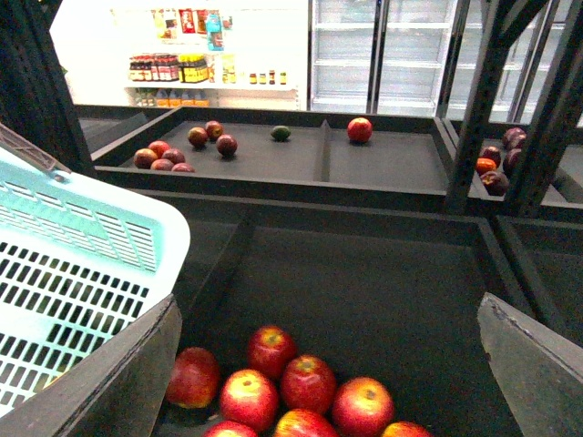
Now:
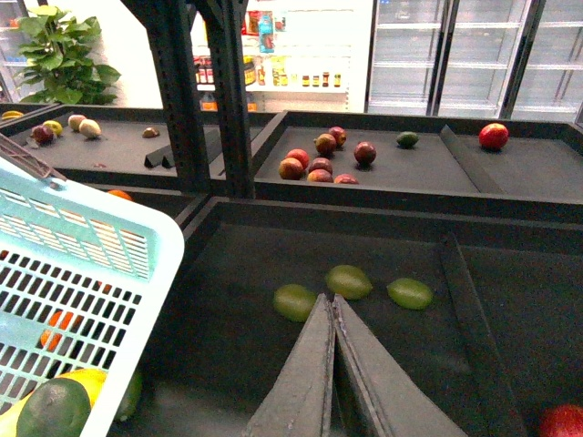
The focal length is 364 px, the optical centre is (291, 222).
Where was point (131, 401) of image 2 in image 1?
hidden
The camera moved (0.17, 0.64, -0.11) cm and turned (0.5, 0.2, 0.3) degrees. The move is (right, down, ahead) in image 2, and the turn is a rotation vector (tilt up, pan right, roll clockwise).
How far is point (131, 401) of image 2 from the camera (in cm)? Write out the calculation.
In image 1: hidden, so can't triangulate
Depth by eye ~ 46.6 cm
